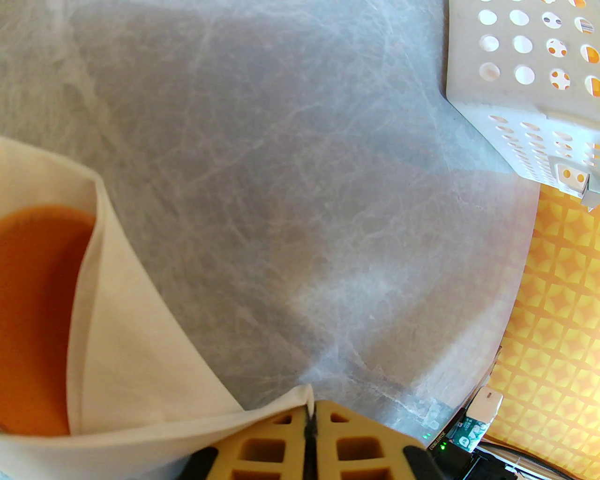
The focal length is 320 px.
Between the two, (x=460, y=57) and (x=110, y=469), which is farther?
(x=460, y=57)

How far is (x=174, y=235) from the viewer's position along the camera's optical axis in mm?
61

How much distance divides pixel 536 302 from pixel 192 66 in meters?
0.663

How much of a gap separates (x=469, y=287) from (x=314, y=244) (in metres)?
0.168

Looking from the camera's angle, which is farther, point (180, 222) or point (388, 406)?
point (388, 406)

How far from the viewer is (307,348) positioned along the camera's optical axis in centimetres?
9.9

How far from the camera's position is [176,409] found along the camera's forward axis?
0.062 meters

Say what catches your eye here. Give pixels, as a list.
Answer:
- orange utensil [37, 304]

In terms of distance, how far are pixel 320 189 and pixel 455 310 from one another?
0.161 metres

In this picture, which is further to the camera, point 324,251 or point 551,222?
point 551,222

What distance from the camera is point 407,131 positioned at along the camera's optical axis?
102 millimetres

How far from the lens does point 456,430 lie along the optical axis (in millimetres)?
422

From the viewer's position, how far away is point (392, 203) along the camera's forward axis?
0.108 metres

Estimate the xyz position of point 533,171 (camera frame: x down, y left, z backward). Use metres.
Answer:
(-0.059, -0.174, -0.180)

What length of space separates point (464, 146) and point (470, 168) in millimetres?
18

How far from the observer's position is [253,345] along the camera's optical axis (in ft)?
0.274

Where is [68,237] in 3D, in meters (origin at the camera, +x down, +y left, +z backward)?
(-0.002, 0.041, -0.043)

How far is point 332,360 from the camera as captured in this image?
0.112 metres
